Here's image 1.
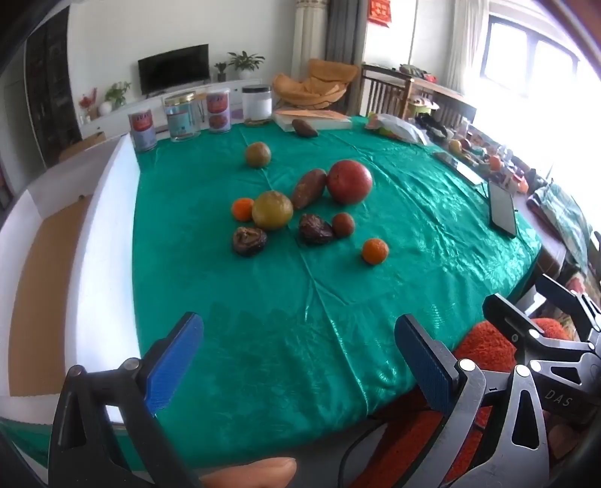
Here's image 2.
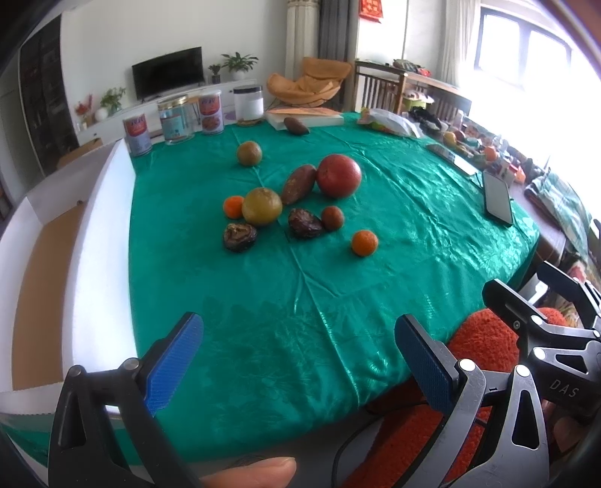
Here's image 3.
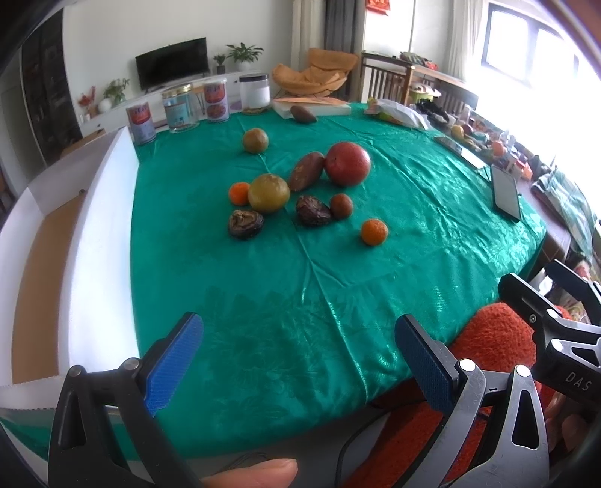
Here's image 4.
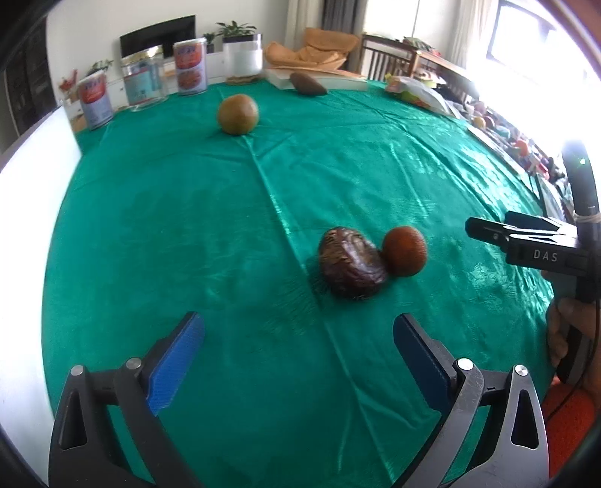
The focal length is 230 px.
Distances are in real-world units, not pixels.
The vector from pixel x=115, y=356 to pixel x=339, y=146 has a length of 27 cm.
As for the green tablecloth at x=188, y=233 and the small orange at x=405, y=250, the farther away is the green tablecloth.
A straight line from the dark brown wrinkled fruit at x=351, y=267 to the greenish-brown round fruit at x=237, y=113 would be 20 cm long.
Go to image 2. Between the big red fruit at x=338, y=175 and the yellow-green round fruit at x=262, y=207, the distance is 12 cm.
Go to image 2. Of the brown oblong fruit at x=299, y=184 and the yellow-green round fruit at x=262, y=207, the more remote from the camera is the brown oblong fruit.
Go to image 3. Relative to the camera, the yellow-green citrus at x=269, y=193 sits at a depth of 26 cm.
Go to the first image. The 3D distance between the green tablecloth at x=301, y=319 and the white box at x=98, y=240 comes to 22 cm.
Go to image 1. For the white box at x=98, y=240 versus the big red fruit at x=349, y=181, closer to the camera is the white box.
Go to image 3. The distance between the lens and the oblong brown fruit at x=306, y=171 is 31 cm.
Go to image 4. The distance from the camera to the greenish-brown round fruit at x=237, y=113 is 21 cm.
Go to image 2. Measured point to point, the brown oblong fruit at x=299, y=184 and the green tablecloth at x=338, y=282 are 15 cm apart.
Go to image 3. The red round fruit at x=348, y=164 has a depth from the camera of 30 cm.
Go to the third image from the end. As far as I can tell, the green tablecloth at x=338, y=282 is 25 cm from the camera.
